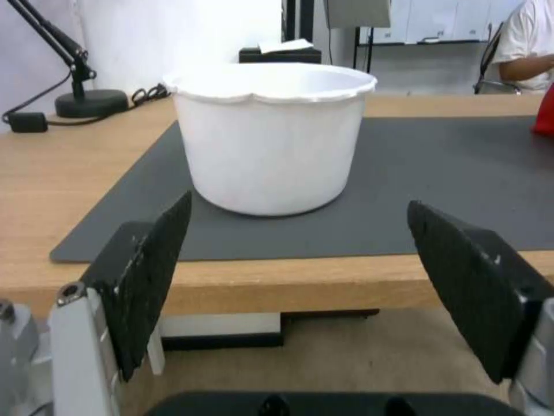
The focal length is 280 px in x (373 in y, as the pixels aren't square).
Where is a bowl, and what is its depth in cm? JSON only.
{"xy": [272, 139], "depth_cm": 23.2}
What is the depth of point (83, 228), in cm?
25.6
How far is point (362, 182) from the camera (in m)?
0.338
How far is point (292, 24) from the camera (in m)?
1.003
